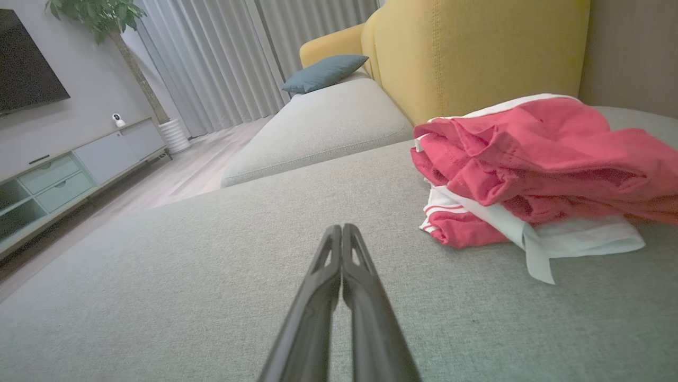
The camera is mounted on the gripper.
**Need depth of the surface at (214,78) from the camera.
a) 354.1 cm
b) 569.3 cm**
a) 354.1 cm

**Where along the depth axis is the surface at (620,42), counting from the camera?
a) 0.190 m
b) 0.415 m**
b) 0.415 m

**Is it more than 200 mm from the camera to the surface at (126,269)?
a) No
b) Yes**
b) Yes

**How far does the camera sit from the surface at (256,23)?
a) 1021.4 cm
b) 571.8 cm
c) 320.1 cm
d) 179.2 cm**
c) 320.1 cm

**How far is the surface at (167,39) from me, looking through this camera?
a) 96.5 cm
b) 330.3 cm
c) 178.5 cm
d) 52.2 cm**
b) 330.3 cm

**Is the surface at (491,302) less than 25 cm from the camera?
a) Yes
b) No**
a) Yes

